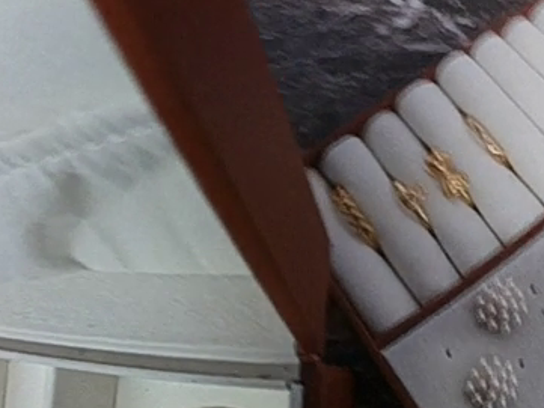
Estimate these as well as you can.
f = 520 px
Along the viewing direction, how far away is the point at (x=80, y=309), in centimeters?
12.0 cm
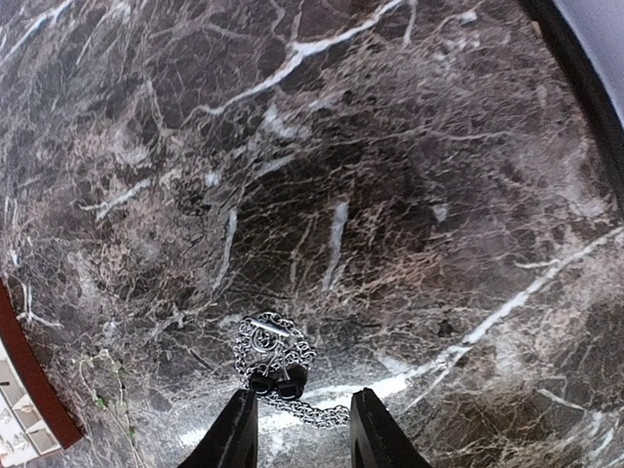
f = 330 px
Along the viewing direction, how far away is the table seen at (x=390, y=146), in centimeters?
14.6 cm
